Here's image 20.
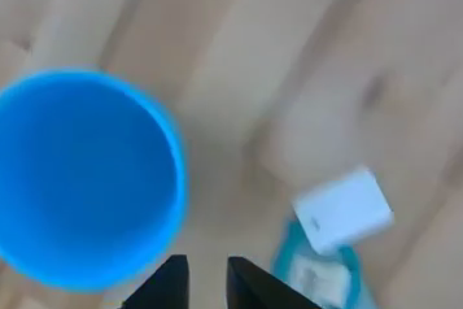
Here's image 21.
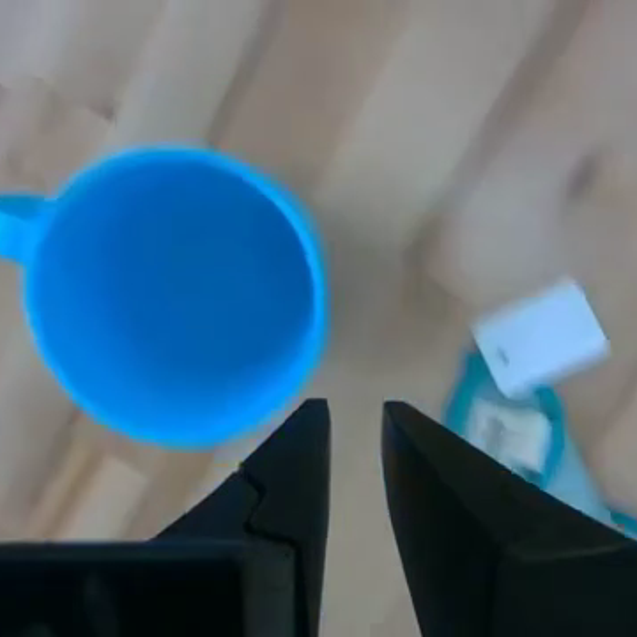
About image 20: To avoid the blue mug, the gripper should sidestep right.
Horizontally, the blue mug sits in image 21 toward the left.
